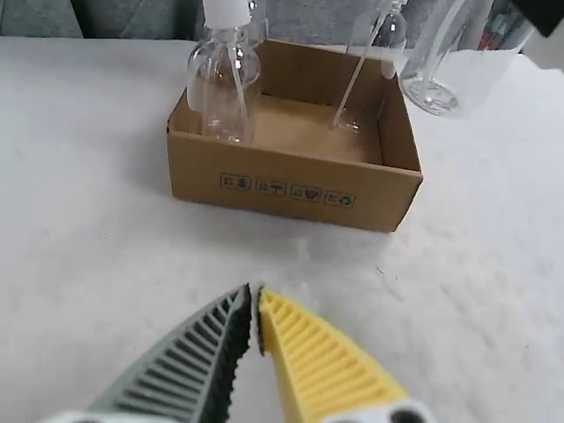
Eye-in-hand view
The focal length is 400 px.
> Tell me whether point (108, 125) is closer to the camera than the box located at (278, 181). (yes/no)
no
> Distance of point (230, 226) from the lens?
Looks like 28.6 centimeters.
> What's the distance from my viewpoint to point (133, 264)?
The camera is 25.4 centimeters from point (133, 264).
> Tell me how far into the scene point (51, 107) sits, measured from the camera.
About 36.5 centimeters.
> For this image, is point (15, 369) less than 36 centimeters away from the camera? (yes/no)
yes
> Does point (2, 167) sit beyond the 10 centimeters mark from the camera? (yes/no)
yes
